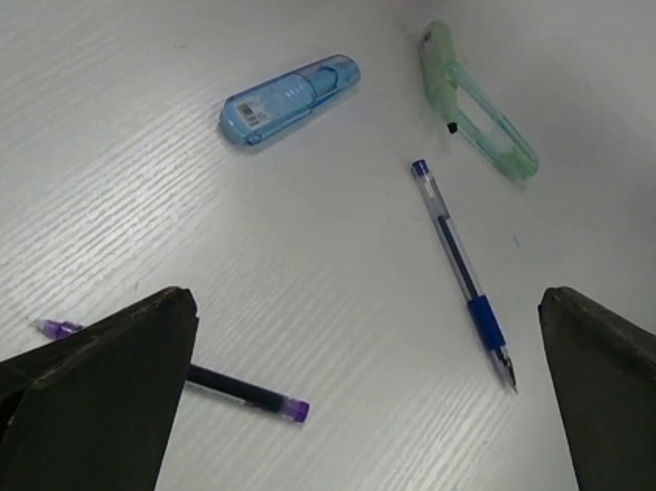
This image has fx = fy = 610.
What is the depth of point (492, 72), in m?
0.405
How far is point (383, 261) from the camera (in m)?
0.322
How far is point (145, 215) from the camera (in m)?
0.280
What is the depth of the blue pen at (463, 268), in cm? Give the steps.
Actual size ≈ 13.6 cm
Opposite edges: (419, 160), (513, 389)
Size in pixels = sqrt((513 - 419)^2 + (389 - 160)^2) = 248 px
Distance = focal length * actual size / size in pixels = 610 * 13.6 / 248 = 33.5 cm
